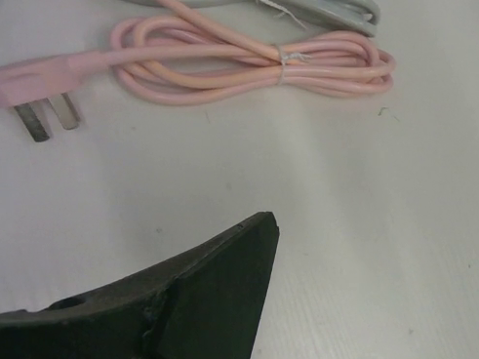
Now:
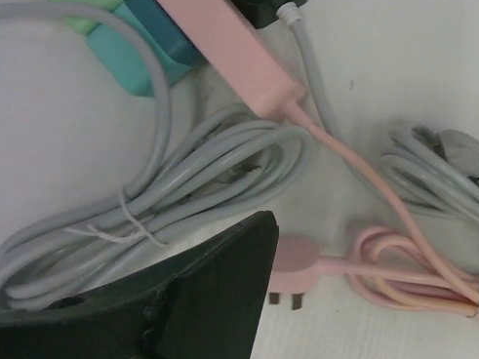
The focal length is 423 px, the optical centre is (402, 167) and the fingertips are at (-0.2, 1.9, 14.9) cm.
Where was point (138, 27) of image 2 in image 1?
out of view
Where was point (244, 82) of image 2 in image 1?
out of view
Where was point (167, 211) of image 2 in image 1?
out of view
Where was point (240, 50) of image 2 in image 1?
out of view
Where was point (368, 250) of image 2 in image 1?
[130, 39]
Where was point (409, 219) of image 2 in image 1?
out of view
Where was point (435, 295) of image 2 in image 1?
[234, 71]
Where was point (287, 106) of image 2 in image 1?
out of view
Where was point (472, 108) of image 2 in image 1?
out of view
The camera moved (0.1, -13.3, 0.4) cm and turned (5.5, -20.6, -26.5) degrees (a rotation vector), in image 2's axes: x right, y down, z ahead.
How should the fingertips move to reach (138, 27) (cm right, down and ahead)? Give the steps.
Same point in image 1: out of view, so can't triangulate
Depth ~ 22.6 cm
Right of the camera ~ -14.3 cm
Down from the camera ~ -7.6 cm
From the fingertips = (right, down, depth) - fingertips = (-14.3, -7.6, 22.6) - (-0.2, 1.9, 14.9) = (-14.1, -9.5, 7.7) cm
If I closed now, would that point be between the fingertips? no
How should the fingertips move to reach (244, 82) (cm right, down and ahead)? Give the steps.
Same point in image 1: out of view, so can't triangulate
Depth ~ 22.7 cm
Right of the camera = (x - centre x) * depth / focal length = (244 - 402) * 22.7 / 423 = -8.5 cm
Down from the camera = (y - centre y) * depth / focal length = (82 - 167) * 22.7 / 423 = -4.6 cm
From the fingertips = (right, down, depth) - fingertips = (-8.5, -4.6, 22.7) - (-0.2, 1.9, 14.9) = (-8.3, -6.5, 7.8) cm
If I closed now, would that point be between the fingertips? no
